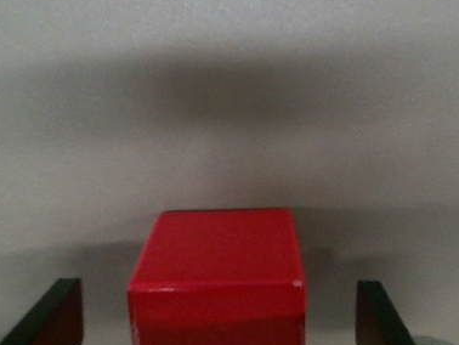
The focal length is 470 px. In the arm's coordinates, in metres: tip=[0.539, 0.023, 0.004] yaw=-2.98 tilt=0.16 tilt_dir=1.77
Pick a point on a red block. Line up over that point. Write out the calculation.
Red block: pixel (217, 284)
Where the gripper would land: (220, 291)
Error right in the picture ≈ 0.002 m
Error up in the picture ≈ 0.024 m
Picture right, in the arm's axes = (cos(yaw), sin(yaw)) = (cos(-2.98), sin(-2.98)) = (-0.987, -0.161)
Picture up, in the arm's axes = (-sin(yaw), cos(yaw)) = (0.161, -0.987)
Move = error right × picture right + error up × picture up = 0.002 × (-0.987, -0.161) + 0.024 × (0.161, -0.987) = (0.002, -0.024) m
New position = tip + move = (0.539, 0.023) + (0.002, -0.024) = (0.541, -0.001) m
Distance to move = √(0.002² + (-0.024)²) = 0.024 m
Already lined up (within 0.02 m)? 0.024 ≥ 0.02, so no
